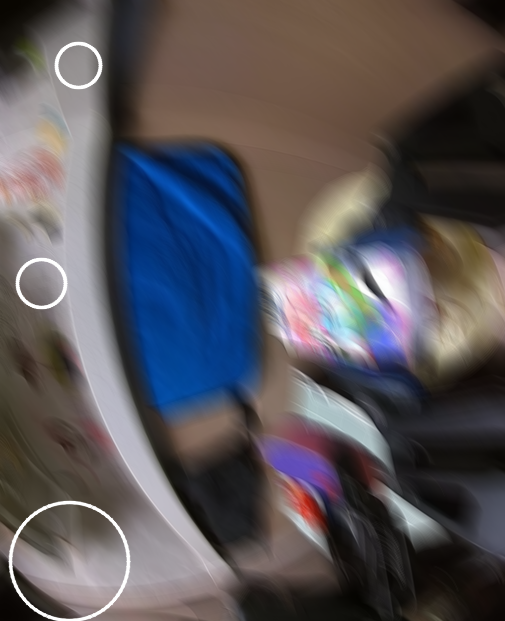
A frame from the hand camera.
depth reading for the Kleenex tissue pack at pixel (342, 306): 10 cm
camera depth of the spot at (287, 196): 33 cm
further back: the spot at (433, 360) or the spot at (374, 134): the spot at (374, 134)
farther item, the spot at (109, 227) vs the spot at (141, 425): the spot at (141, 425)
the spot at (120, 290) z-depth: 25 cm
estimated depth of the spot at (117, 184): 21 cm
